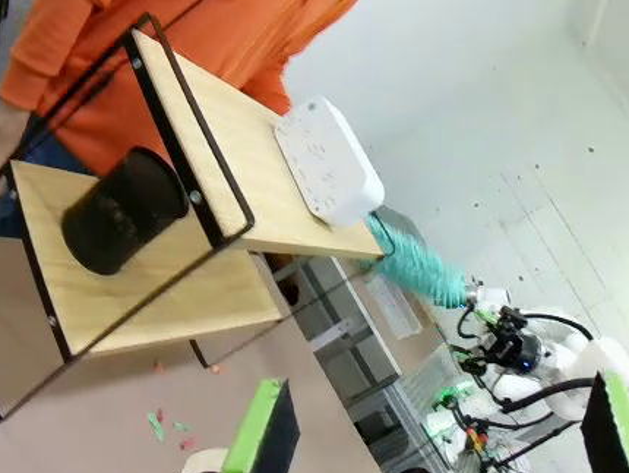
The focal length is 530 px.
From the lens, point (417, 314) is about 94.2 inches away.
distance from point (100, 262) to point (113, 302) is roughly 1.6 inches
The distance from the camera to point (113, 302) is 18.9 inches.
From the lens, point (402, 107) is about 135.7 inches away.
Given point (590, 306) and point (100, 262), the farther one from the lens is point (590, 306).
